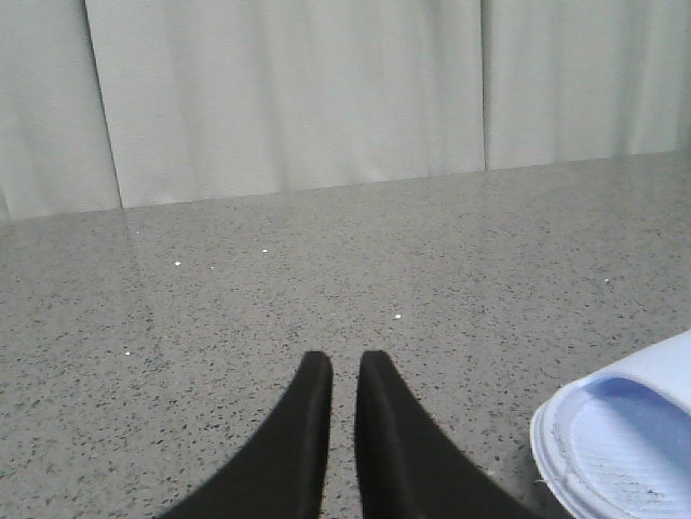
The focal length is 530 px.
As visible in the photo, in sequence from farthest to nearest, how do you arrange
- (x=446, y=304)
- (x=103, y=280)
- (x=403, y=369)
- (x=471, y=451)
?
1. (x=103, y=280)
2. (x=446, y=304)
3. (x=403, y=369)
4. (x=471, y=451)

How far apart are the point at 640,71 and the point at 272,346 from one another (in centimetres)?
59.3

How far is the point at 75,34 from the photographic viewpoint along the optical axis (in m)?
0.536

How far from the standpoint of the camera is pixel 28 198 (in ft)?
1.925

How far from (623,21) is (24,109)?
0.681m

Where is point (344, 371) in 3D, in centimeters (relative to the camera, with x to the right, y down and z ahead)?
(-0.1, 7.2, 28.9)

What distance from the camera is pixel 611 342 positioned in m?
0.299

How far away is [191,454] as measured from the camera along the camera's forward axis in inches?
9.43

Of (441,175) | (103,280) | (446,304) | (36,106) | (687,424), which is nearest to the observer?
(687,424)

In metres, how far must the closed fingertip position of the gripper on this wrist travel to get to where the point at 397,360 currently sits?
0.185

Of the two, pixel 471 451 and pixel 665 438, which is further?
pixel 471 451

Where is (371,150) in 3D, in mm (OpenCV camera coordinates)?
(31, -104, 636)

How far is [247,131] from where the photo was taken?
0.604m

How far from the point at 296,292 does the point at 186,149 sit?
0.950ft

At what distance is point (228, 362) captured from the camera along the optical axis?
306 mm

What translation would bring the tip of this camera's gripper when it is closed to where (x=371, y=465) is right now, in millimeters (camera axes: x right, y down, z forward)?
(5, 4, -29)

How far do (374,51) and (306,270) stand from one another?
302mm

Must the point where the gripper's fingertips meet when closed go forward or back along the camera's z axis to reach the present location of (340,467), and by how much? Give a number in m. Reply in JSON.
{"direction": "forward", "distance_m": 0.109}

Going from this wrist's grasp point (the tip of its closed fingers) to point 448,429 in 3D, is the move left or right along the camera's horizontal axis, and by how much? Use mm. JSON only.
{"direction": "right", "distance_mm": 47}

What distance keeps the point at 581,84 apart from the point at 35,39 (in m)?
0.615

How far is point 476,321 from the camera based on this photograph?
0.329 meters

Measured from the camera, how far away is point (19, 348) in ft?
1.107

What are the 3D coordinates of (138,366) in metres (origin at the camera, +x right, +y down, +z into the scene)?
(-0.119, 0.074, 0.308)

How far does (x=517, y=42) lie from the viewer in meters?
0.619

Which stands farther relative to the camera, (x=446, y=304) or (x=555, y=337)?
(x=446, y=304)

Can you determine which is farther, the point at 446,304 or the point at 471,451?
the point at 446,304

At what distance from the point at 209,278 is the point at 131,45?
285mm
